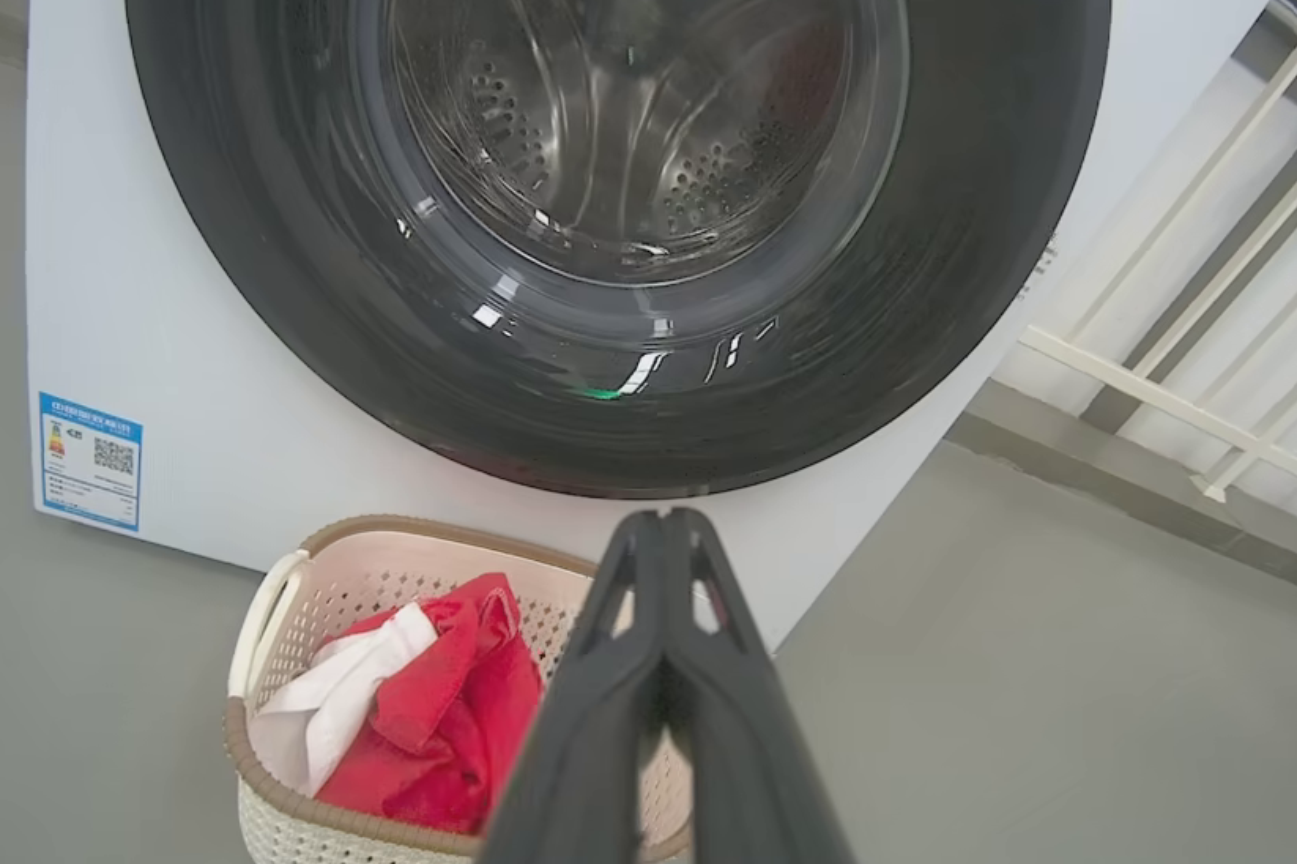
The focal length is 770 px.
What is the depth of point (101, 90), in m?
0.393
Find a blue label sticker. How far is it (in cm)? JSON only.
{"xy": [90, 440], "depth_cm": 51.4}
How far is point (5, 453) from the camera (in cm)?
59.1
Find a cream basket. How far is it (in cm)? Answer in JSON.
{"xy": [377, 562], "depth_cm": 53.4}
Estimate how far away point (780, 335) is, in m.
0.467
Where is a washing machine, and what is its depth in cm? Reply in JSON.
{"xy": [572, 152], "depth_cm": 46.0}
